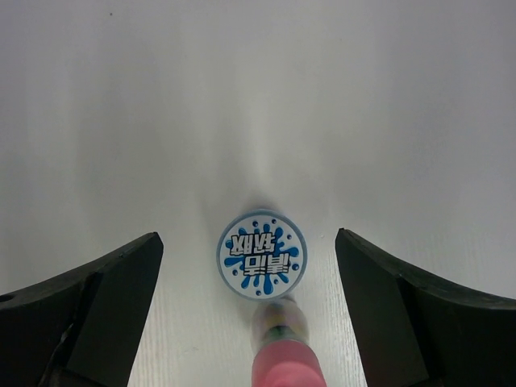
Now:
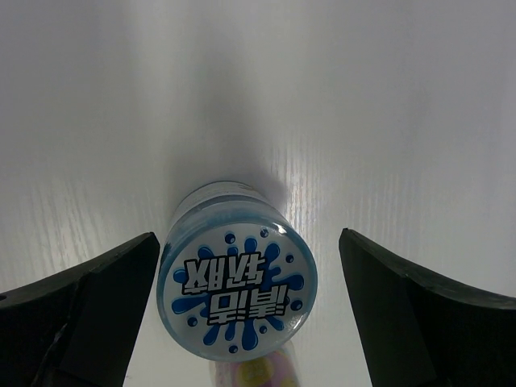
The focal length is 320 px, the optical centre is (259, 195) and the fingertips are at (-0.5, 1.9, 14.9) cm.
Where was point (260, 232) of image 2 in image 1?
[271, 220]
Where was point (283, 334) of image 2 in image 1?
[288, 286]
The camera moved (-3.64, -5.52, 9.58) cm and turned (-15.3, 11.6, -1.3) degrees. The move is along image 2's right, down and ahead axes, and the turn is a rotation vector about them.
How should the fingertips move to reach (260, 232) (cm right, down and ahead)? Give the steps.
Same point in image 1: (271, 220)
Lens distortion: small
Corrected for the turn = (271, 220) rotated by (15.3, -11.6, 1.3) degrees = (205, 133)
Disparity in y = 133 − 232 = -99 px
Pixels from centre = 133 − 195 = -62 px
Depth = (focal length × move down − pixels from centre × move ahead) ÷ disparity = (320 × (-5.52) − (-62) × 9.58) ÷ (-99) = (-1766.4 − (-593.96)) ÷ (-99) = -1172.44 ÷ (-99) = 11.8 cm
Right of the camera = (x − centre x) × depth ÷ focal length = (260 − 259) × 11.8 ÷ 320 = 0.0 cm
Down from the camera = (y − centre y) × depth ÷ focal length = (232 − 195) × 11.8 ÷ 320 = 1.4 cm
From the fingertips = (right, down, depth) − fingertips = (0.0, 1.4, 11.8) − (-0.5, 1.9, 14.9) = (0.5, -0.5, -3.1) cm
If I closed now, would that point be between the fingertips? no
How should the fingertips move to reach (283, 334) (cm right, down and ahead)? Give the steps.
Same point in image 1: (288, 286)
Lens distortion: small
Corrected for the turn = (288, 286) rotated by (15.3, -11.6, 1.3) degrees = (222, 198)
Disparity in y = 198 − 334 = -136 px
Pixels from centre = 198 − 195 = 3 px
Depth = (focal length × move down − pixels from centre × move ahead) ÷ disparity = (320 × (-5.52) − 3 × 9.58) ÷ (-136) = (-1766.4 − 28.74) ÷ (-136) = -1795.14 ÷ (-136) = 13.2 cm
Right of the camera = (x − centre x) × depth ÷ focal length = (283 − 259) × 13.2 ÷ 320 = 1.0 cm
Down from the camera = (y − centre y) × depth ÷ focal length = (334 − 195) × 13.2 ÷ 320 = 5.7 cm
From the fingertips = (right, down, depth) − fingertips = (1.0, 5.7, 13.2) − (-0.5, 1.9, 14.9) = (1.5, 3.8, -1.7) cm
If I closed now, would that point be between the fingertips? maybe
